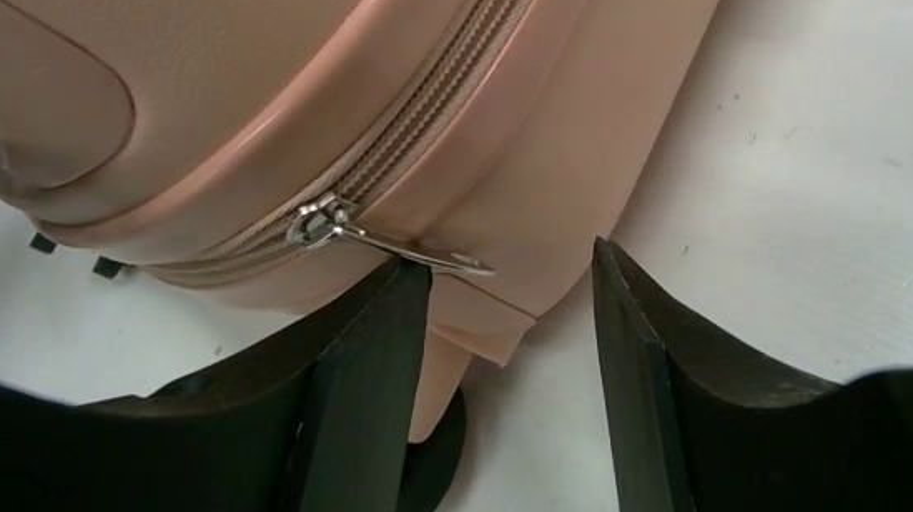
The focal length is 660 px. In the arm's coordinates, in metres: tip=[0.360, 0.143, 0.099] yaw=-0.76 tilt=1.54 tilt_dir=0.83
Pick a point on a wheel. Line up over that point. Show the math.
Wheel: pixel (433, 461)
Going straight down, the gripper lands at: (510, 255)
Offset right in the image ≈ -0.071 m
Offset up in the image ≈ -0.022 m
Image right, in the arm's axes = (cos(yaw), sin(yaw)) = (cos(-0.76), sin(-0.76)) = (0.725, -0.689)
Image up, in the arm's axes = (-sin(yaw), cos(yaw)) = (0.689, 0.725)
Move = offset right × image right + offset up × image up = -0.071 × (0.725, -0.689) + (-0.022) × (0.689, 0.725) = (-0.067, 0.033) m
New position = tip + move = (0.360, 0.143) + (-0.067, 0.033) = (0.293, 0.176) m
Length of the move = √((-0.067)² + 0.033²) = 0.075 m
Lined up before the move (within 0.02 m)? 0.075 ≥ 0.02, so no
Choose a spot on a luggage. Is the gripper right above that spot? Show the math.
Luggage: pixel (333, 20)
Going straight down, the gripper lands at: (510, 255)
Offset right in the image ≈ 0.003 m
Offset up in the image ≈ 0.014 m
Image right, in the arm's axes = (cos(yaw), sin(yaw)) = (cos(-0.76), sin(-0.76)) = (0.725, -0.689)
Image up, in the arm's axes = (-sin(yaw), cos(yaw)) = (0.689, 0.725)
Move = offset right × image right + offset up × image up = 0.003 × (0.725, -0.689) + 0.014 × (0.689, 0.725) = (0.012, 0.008) m
New position = tip + move = (0.360, 0.143) + (0.012, 0.008) = (0.372, 0.151) m
Length of the move = √(0.012² + 0.008²) = 0.014 m
Lined up (within 0.02 m)? 0.014 < 0.02, so yes
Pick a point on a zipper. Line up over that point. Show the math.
Zipper: pixel (318, 216)
Going straight down, the gripper lands at: (510, 255)
Offset right in the image ≈ -0.018 m
Offset up in the image ≈ -0.006 m (measured parallel to the ground, though from here the point appears above the landing spot)
Image right, in the arm's axes = (cos(yaw), sin(yaw)) = (cos(-0.76), sin(-0.76)) = (0.725, -0.689)
Image up, in the arm's axes = (-sin(yaw), cos(yaw)) = (0.689, 0.725)
Move = offset right × image right + offset up × image up = -0.018 × (0.725, -0.689) + (-0.006) × (0.689, 0.725) = (-0.017, 0.008) m
New position = tip + move = (0.360, 0.143) + (-0.017, 0.008) = (0.343, 0.151) m
Length of the move = √((-0.017)² + 0.008²) = 0.019 m
Lined up before the move (within 0.02 m)? 0.019 < 0.02, so yes
